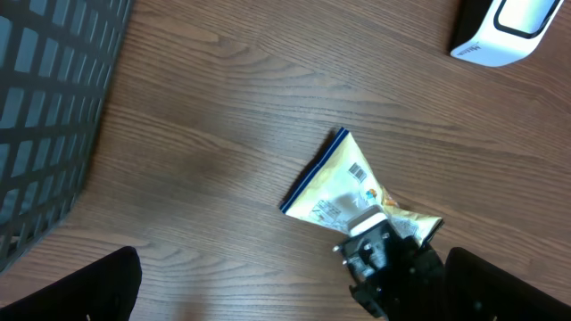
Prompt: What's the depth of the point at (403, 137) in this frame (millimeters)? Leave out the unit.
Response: 425

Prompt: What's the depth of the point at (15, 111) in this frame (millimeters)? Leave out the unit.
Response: 178

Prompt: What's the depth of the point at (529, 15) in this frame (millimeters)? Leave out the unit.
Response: 351

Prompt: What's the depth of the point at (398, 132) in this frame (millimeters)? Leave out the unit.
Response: 422

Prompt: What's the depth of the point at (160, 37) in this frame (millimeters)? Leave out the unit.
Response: 355

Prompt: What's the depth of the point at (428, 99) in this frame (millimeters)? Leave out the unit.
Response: 423

